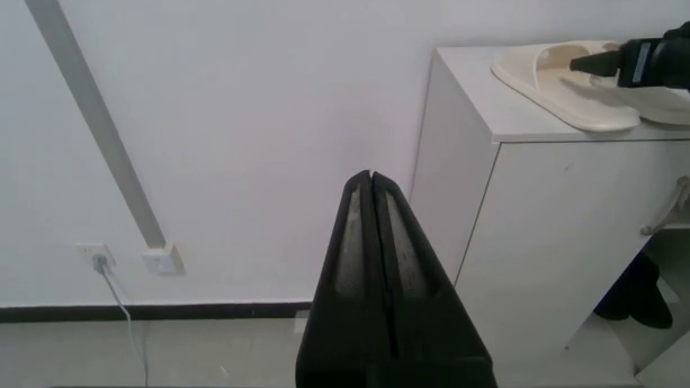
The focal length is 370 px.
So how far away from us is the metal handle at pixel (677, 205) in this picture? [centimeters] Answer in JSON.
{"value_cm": 41.4}
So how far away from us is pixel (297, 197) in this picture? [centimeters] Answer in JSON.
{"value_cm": 73.9}
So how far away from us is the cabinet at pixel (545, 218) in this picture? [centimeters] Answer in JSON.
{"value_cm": 41.6}
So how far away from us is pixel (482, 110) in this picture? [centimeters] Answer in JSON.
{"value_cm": 38.4}
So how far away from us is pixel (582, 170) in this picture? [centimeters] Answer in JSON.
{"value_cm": 37.2}
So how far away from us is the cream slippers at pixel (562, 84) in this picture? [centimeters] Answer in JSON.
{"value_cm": 41.6}
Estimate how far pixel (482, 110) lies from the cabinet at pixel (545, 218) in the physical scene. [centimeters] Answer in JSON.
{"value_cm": 14.5}
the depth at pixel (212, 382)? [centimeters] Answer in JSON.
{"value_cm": 86.3}
